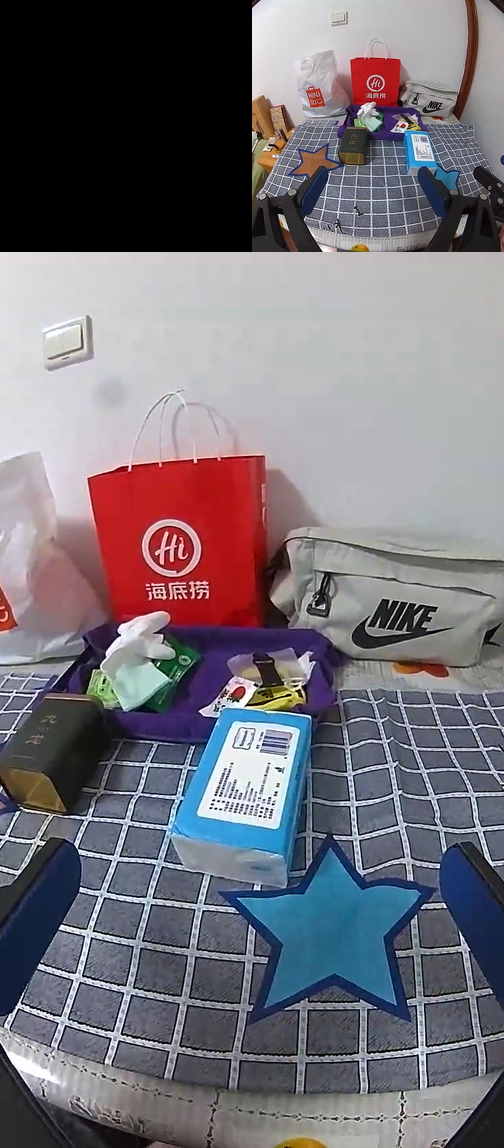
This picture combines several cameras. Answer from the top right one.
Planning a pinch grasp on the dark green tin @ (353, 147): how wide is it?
83 millimetres
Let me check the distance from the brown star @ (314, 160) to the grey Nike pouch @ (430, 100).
592 millimetres
